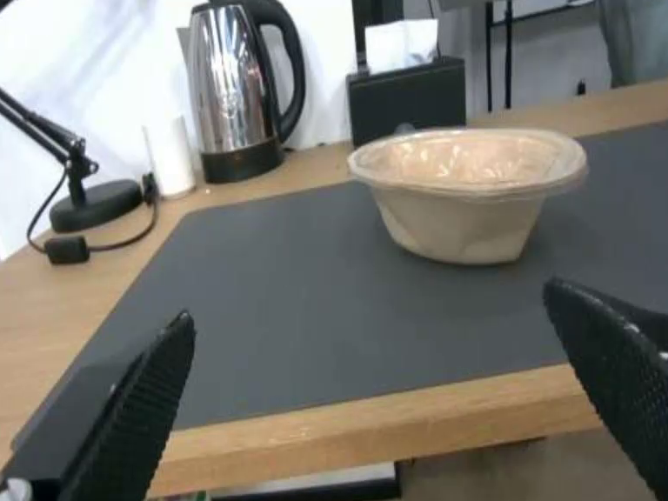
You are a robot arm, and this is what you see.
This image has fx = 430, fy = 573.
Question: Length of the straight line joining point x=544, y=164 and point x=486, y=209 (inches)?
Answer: around 3.2in

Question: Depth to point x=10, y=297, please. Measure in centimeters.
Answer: around 45.6cm

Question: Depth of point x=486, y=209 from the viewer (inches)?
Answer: around 11.6in

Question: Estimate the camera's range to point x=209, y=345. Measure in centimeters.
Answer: around 30.8cm

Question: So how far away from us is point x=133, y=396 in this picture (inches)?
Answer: around 3.3in

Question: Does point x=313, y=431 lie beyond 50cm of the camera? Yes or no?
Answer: no

